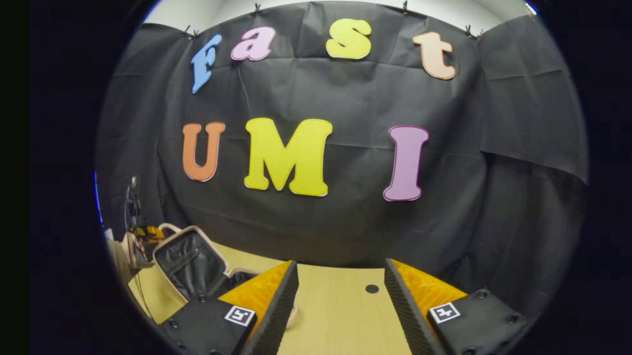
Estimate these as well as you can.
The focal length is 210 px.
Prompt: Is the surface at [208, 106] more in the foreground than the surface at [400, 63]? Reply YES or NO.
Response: NO

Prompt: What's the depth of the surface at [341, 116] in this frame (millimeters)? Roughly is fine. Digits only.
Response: 731

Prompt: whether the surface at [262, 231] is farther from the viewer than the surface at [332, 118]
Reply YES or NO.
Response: YES

